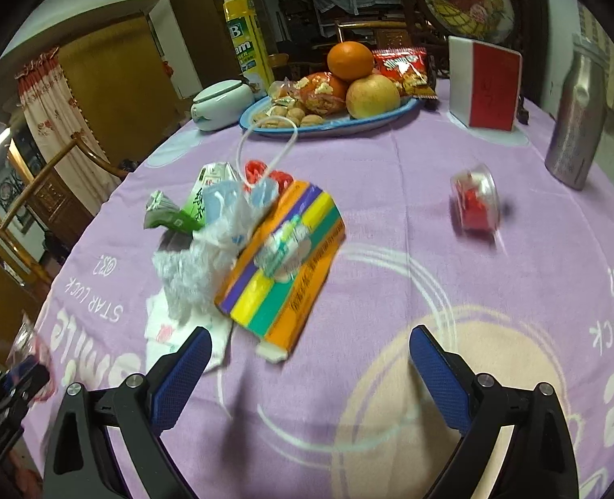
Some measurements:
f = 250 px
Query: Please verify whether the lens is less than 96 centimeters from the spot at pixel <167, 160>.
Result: Yes.
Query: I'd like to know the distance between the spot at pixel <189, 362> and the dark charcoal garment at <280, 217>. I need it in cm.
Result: Not visible.
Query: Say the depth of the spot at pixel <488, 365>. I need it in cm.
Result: 10.7
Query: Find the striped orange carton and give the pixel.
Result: <282, 263>
